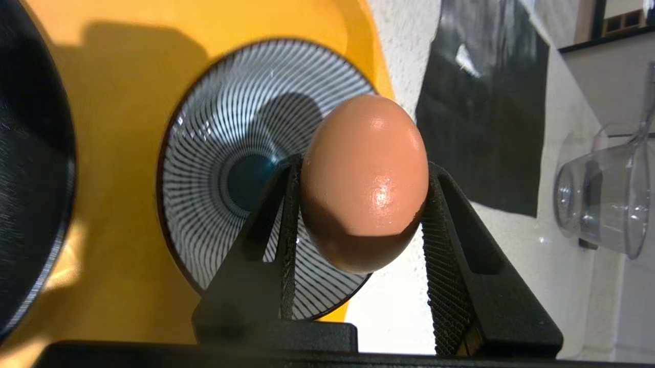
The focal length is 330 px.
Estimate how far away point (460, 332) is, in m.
0.077
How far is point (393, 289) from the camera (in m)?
0.260
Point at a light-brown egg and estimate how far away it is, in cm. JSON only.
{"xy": [365, 164], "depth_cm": 10.0}
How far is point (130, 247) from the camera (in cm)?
14.3
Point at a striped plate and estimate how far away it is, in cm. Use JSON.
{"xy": [256, 105], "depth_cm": 16.4}
